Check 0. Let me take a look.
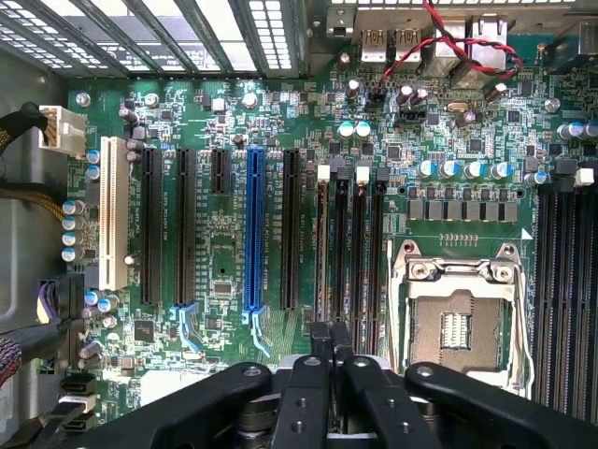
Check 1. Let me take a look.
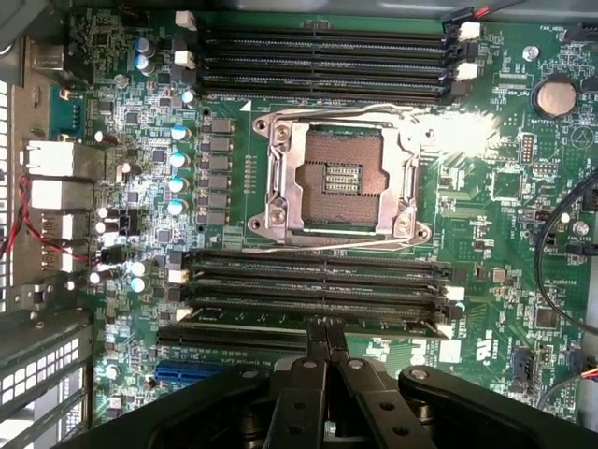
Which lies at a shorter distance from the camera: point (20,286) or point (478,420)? point (478,420)
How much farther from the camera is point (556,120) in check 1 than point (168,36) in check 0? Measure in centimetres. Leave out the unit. 3.3
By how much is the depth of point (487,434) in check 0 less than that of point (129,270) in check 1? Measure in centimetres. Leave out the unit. 12.9
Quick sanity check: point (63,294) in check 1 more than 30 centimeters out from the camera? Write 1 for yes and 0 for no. 0
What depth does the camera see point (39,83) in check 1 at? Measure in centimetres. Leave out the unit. 19.0
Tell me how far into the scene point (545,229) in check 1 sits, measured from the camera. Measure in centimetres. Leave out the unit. 18.2
